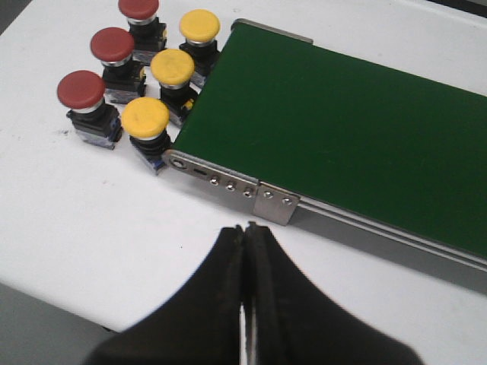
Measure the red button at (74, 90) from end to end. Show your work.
Actual size ≈ 3.7 cm
Edges: (57, 90), (104, 90)
Size in the image = 104 - 57 = 47 px
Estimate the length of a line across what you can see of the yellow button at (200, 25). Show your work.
Actual size ≈ 3.6 cm
Edges: (179, 25), (219, 25)
Size in the image = 219 - 179 = 40 px
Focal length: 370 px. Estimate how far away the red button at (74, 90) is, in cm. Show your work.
Depth = focal length × actual size / size in the image = 370 × 3.7 / 47 = 29.1 cm
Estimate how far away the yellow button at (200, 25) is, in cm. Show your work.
Depth = focal length × actual size / size in the image = 370 × 3.6 / 40 = 33.3 cm
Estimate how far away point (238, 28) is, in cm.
35.7
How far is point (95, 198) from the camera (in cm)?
34.9
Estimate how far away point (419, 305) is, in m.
0.324
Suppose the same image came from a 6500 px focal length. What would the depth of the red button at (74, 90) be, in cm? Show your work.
Depth = focal length × actual size / size in the image = 6500 × 3.7 / 47 = 511.7 cm
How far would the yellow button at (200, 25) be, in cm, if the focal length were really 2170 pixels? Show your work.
Depth = focal length × actual size / size in the image = 2170 × 3.6 / 40 = 195.3 cm
